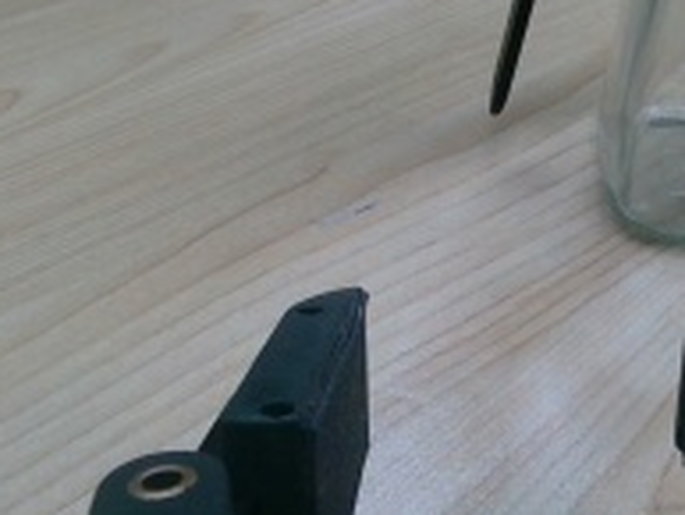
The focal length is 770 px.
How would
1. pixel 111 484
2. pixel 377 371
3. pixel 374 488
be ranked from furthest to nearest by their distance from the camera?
pixel 377 371
pixel 374 488
pixel 111 484

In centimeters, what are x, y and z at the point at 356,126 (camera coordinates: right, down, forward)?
(0.5, -3.9, 23.7)

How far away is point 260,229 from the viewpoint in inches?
8.01

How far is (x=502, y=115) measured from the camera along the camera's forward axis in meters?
0.239

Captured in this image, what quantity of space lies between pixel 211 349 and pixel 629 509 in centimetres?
9.4

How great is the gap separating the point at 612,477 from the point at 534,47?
17.5 centimetres

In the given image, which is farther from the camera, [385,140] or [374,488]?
[385,140]

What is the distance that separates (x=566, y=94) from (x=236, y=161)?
109 mm

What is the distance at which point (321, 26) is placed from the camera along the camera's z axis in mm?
285

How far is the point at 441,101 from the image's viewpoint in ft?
0.811

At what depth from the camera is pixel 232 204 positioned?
0.693 feet

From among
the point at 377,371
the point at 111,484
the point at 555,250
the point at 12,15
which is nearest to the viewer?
the point at 111,484

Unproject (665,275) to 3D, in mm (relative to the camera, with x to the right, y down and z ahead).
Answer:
(81, 4, 184)

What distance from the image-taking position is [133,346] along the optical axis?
0.574 ft

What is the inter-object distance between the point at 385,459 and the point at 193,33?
18.8 cm

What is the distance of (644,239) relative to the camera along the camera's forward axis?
0.194 metres

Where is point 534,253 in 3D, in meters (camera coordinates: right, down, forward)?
(0.049, -0.001, 0.191)

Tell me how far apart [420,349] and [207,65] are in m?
0.141

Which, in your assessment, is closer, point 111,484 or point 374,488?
point 111,484

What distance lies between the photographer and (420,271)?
189mm

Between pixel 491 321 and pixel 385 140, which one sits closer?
pixel 491 321

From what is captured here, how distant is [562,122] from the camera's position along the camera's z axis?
9.31 inches

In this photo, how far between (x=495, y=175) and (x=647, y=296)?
0.059m
